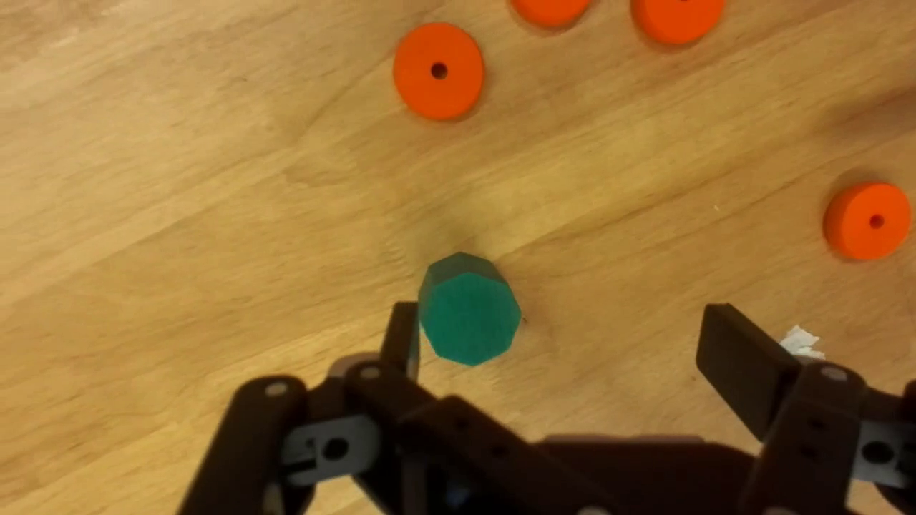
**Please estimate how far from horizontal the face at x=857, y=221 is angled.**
1 degree

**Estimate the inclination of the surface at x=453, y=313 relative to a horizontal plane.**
1 degree

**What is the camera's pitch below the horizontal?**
77 degrees

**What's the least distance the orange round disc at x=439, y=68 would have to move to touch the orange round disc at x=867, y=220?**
174 millimeters

